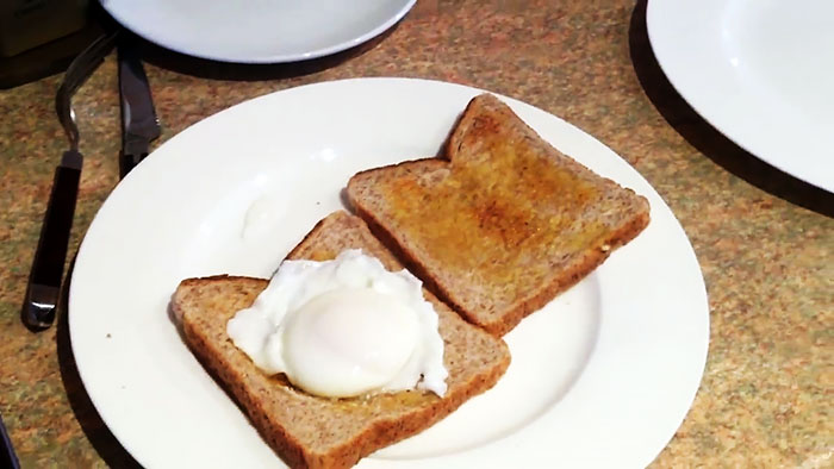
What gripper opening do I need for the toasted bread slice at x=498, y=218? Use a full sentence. The physical width of the toasted bread slice at x=498, y=218 comes out to 10.1cm.
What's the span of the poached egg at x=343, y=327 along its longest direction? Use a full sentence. Tip to tip, the poached egg at x=343, y=327 measures about 8.5cm.
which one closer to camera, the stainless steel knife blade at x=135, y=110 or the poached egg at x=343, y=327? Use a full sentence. Looking at the stainless steel knife blade at x=135, y=110 and the poached egg at x=343, y=327, what sits nearer the lens is the poached egg.
